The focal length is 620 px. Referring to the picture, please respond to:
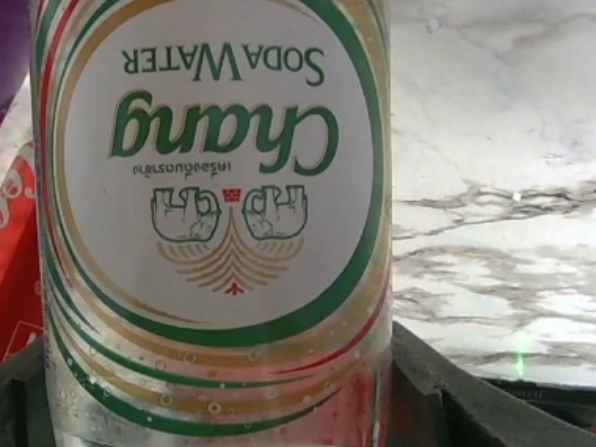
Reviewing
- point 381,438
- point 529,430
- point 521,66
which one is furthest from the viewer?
point 521,66

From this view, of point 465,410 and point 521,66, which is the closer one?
point 465,410

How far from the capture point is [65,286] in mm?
92

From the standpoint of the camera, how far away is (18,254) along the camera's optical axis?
20.3 centimetres

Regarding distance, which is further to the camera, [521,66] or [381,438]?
[521,66]

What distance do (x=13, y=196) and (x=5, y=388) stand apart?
0.139 m

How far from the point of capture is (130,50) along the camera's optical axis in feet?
0.287

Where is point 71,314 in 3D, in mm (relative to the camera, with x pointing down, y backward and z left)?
(14, -91, 35)

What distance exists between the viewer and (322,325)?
0.092 m

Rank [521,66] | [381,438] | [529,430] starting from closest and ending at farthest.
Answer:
[529,430], [381,438], [521,66]

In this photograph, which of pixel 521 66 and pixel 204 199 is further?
pixel 521 66

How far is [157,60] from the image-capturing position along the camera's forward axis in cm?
8.7

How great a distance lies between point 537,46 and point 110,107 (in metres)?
0.111

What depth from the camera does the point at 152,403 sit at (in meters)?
0.087

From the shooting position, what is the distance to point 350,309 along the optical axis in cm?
9.5

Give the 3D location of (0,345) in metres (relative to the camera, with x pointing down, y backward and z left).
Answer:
(0.039, -0.190, 0.095)

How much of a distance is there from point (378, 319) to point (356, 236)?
1.5 centimetres

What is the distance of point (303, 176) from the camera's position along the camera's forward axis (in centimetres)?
9.0

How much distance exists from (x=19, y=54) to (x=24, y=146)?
80 mm

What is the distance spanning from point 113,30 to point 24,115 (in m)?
0.163

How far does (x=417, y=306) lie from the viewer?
0.314 metres

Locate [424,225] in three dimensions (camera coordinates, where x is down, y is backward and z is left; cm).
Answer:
(0.1, -24.1, -4.8)
